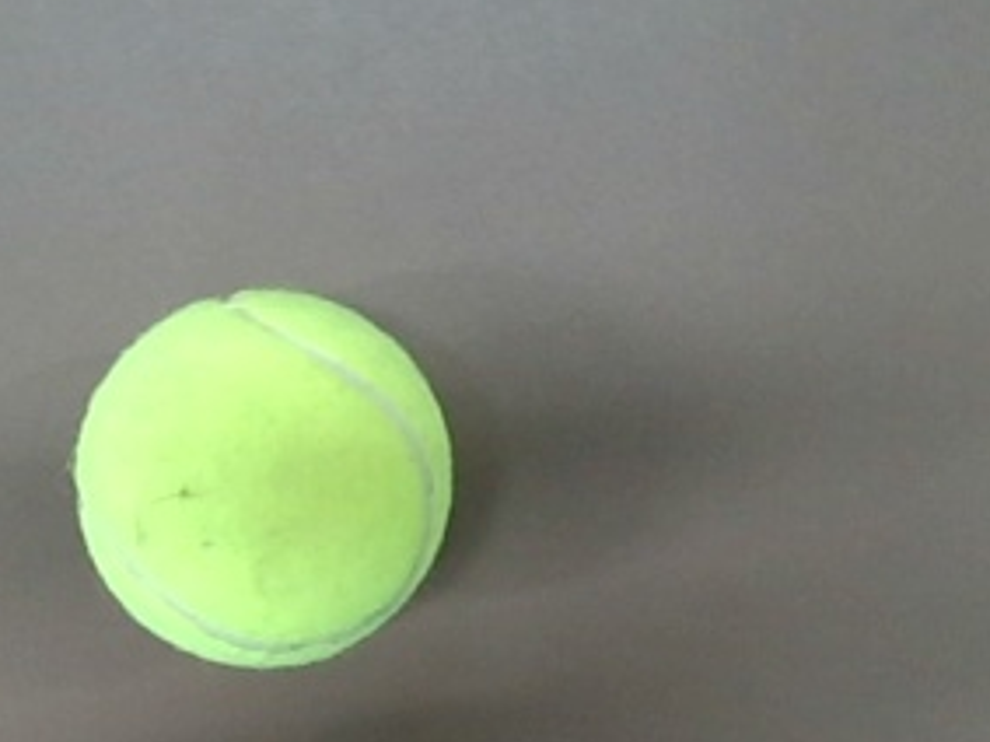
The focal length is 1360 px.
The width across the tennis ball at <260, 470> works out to six centimetres.
